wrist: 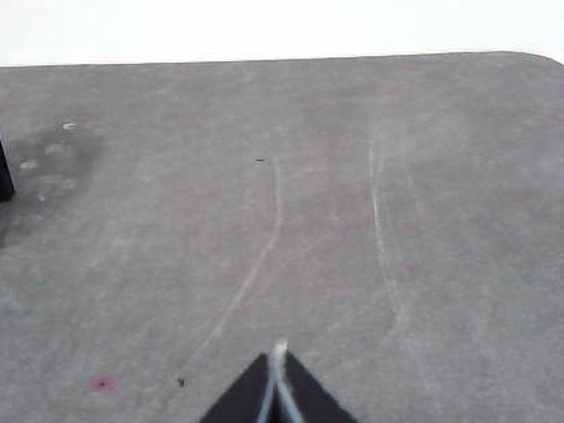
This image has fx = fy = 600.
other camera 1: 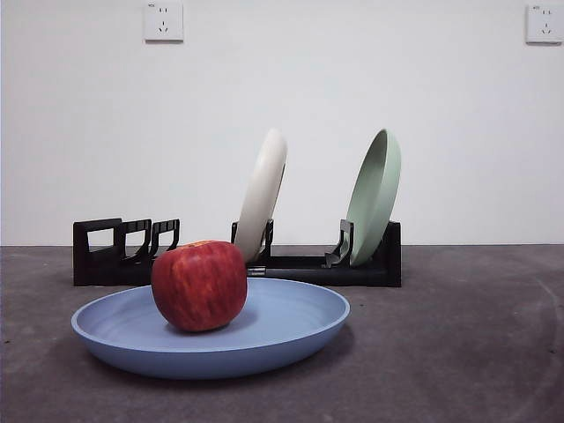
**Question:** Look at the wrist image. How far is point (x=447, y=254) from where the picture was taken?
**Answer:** Around 377 mm.

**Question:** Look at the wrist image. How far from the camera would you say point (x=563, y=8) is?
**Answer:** Around 726 mm.

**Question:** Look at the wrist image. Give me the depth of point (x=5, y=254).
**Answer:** Around 378 mm.

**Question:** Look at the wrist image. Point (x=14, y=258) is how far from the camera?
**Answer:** Around 373 mm.

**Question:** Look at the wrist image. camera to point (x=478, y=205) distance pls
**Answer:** Around 432 mm.

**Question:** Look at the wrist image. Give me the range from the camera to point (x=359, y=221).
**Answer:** Around 412 mm.

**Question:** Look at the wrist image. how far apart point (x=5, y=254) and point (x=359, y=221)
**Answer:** Around 232 mm.

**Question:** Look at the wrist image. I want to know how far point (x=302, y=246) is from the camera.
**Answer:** Around 386 mm.

